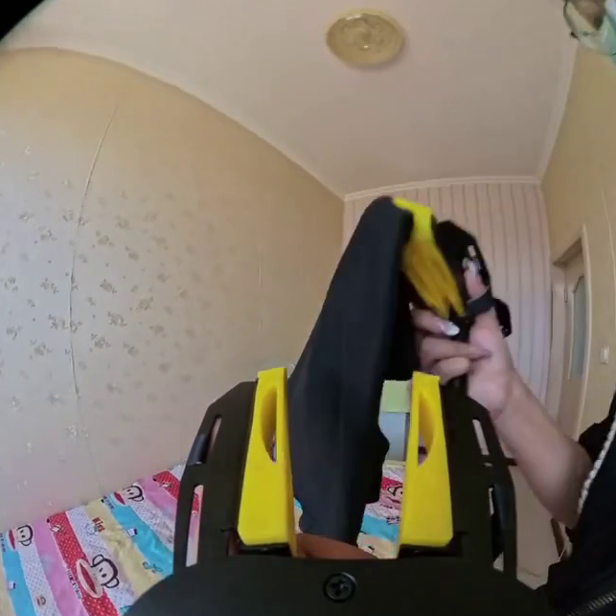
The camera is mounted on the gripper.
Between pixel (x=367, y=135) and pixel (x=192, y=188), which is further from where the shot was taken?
My answer is pixel (x=367, y=135).
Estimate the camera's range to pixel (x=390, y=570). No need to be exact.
The depth is 3 cm.
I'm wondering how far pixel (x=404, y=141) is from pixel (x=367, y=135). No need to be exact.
34 cm or so.
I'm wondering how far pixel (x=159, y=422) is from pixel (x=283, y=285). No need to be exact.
Close to 145 cm.
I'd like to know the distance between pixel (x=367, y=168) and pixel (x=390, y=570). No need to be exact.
About 307 cm, straight-line.
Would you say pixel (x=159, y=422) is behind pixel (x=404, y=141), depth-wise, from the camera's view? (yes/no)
no
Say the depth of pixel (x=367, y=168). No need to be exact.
264 cm.
